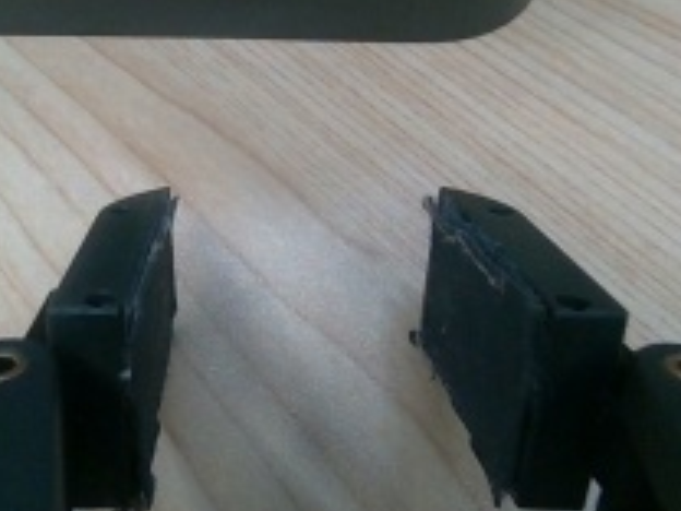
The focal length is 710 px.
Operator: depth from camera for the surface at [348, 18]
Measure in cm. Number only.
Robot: 13.7
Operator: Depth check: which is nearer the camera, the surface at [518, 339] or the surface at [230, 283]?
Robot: surface at [518, 339]
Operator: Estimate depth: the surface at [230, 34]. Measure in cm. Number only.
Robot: 13.9
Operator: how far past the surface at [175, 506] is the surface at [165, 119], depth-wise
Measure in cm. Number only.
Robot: 3.1
